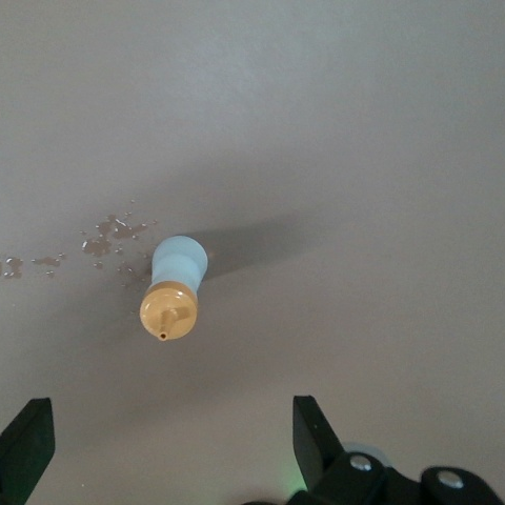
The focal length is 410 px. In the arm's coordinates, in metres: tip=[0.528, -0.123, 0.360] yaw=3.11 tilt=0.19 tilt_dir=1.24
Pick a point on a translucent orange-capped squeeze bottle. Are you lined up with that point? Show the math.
Translucent orange-capped squeeze bottle: at (172, 287)
Where the gripper would land: (205, 217)
Gap right in the picture ~ -0.026 m
Gap up in the picture ~ -0.035 m
Picture right, in the arm's axes = (cos(yaw), sin(yaw)) = (cos(3.11), sin(3.11)) = (-1.000, 0.032)
Picture up, in the arm's axes = (-sin(yaw), cos(yaw)) = (-0.032, -1.000)
Move = gap right * picture right + gap up * picture up = -0.026 * (-1.000, 0.032) + (-0.035) * (-0.032, -1.000) = (0.027, 0.034) m
New position = tip + move = (0.528, -0.123) + (0.027, 0.034) = (0.555, -0.089) m
Distance to move = sqrt(0.027**2 + 0.034**2) = 0.043 m
Lined up (within 0.02 m)? 0.043 >= 0.02, so no
